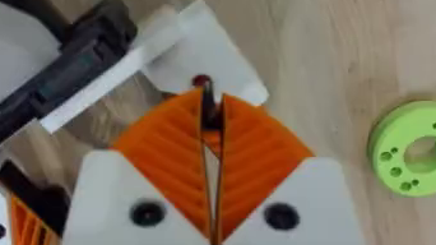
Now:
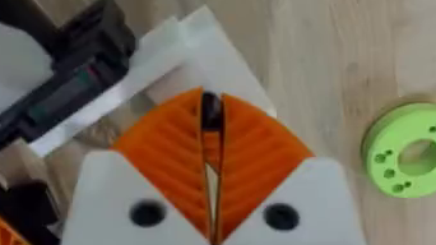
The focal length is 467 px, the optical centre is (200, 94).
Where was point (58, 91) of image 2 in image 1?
[65, 71]
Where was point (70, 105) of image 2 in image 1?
[76, 84]
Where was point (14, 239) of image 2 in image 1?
[29, 218]
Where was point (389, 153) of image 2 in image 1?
[394, 151]
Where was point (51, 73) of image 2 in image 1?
[58, 54]
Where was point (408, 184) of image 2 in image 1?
[415, 182]
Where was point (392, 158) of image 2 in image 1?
[397, 156]
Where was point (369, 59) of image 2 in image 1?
[369, 58]
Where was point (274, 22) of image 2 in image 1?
[276, 25]
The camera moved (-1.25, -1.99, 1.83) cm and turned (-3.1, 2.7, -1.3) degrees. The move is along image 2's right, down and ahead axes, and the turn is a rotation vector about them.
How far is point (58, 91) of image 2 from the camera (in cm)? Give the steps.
In image 1: (65, 71)
Lens distortion: small
Corrected for the turn = (65, 71) rotated by (3.1, -2.7, 1.3) degrees = (41, 42)
Shift in y = 42 − 91 = -49 px
Pixels from centre = 42 − 94 = -52 px
Depth = (focal length × move down − pixels from centre × move ahead) ÷ shift = (467 × (-1.99) − (-52) × 1.83) ÷ (-49) = (-929.33 − (-95.16)) ÷ (-49) = -834.17 ÷ (-49) = 17.0 cm
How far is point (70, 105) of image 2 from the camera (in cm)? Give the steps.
In image 1: (76, 84)
Lens distortion: small
Corrected for the turn = (76, 84) rotated by (3.1, -2.7, 1.3) degrees = (52, 55)
Shift in y = 55 − 105 = -50 px
Pixels from centre = 55 − 94 = -39 px
Depth = (focal length × move down − pixels from centre × move ahead) ÷ shift = (467 × (-1.99) − (-39) × 1.83) ÷ (-50) = (-929.33 − (-71.37)) ÷ (-50) = -857.96 ÷ (-50) = 17.2 cm
